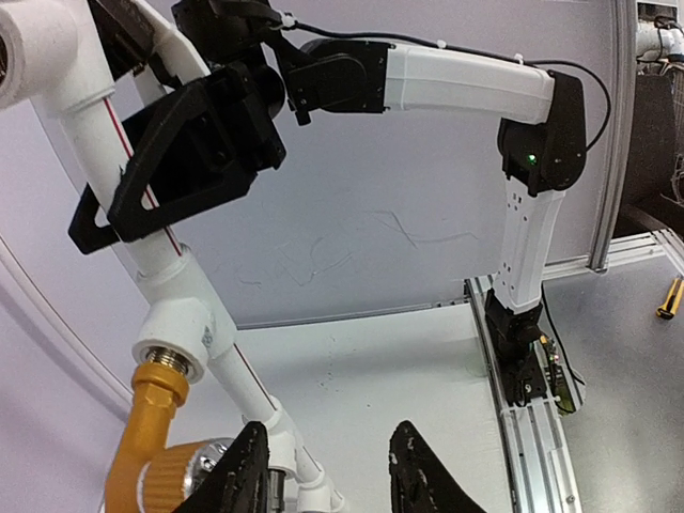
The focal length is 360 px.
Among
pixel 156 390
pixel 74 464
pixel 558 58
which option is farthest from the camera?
pixel 74 464

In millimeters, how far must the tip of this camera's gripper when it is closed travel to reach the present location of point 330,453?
519

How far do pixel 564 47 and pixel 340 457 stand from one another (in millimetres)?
738

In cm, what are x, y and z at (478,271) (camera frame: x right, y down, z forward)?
(29.8, 4.5, 70.6)

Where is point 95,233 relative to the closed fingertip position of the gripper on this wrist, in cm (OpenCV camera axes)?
(-11.1, -5.9, 5.1)

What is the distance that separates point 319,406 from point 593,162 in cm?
67.0

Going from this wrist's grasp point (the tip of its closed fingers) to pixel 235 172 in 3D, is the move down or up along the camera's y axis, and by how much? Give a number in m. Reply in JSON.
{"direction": "up", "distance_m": 0.091}

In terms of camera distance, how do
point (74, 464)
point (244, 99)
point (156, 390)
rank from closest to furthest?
point (156, 390)
point (244, 99)
point (74, 464)

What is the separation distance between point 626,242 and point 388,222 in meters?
0.598

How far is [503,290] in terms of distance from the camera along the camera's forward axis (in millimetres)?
471

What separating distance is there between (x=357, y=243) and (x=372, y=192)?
109 mm

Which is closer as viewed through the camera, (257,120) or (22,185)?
(257,120)

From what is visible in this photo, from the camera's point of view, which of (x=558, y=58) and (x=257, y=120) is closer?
(x=257, y=120)

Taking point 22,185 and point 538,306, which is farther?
point 22,185

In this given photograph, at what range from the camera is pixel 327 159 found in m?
0.588

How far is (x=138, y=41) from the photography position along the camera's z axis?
0.468 feet

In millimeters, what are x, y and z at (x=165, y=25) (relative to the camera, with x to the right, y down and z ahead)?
(-89, -119, 154)

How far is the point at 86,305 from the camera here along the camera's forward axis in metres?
0.631

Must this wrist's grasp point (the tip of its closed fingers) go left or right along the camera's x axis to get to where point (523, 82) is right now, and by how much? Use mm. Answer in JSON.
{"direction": "right", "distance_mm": 172}

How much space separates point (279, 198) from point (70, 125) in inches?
20.63

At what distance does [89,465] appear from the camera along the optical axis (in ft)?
1.706

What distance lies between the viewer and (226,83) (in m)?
0.169

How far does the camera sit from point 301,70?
0.226 m

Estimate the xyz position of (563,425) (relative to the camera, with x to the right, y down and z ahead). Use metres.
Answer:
(0.357, 0.272, 0.440)

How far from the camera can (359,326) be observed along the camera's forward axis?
73.6 cm

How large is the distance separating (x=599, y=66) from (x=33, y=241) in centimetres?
103.1

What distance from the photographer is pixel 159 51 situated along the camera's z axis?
0.163 m
